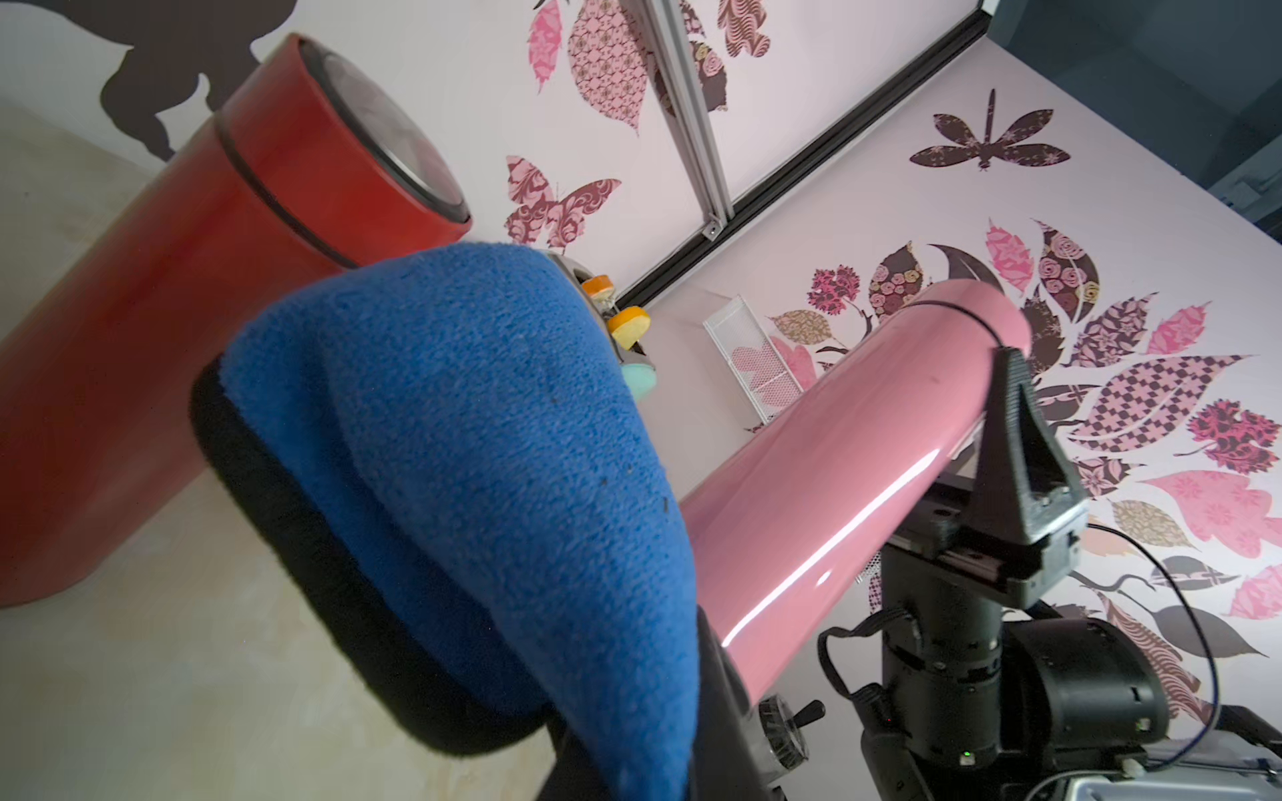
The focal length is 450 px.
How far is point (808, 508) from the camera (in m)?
0.154
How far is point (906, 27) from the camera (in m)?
0.698
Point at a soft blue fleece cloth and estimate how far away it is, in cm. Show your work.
Location: (424, 382)
Opposite edges: (347, 273), (695, 724)
Size in the image = sqrt((695 - 347)^2 + (724 - 273)^2) = 570 px
Actual size ≈ 8.5 cm
Distance = focal length * actual size / size in the image = 450 * 8.5 / 570 = 6.7 cm
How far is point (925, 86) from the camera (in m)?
0.793
